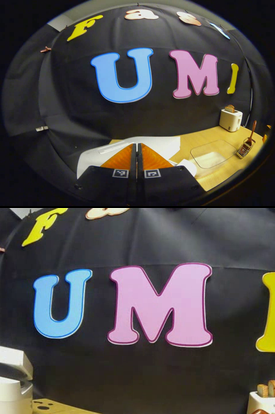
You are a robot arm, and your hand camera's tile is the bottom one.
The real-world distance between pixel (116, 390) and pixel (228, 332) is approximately 18.7 inches.
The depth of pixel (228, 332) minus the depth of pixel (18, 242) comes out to -17.4 inches.
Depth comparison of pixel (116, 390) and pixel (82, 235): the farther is pixel (82, 235).
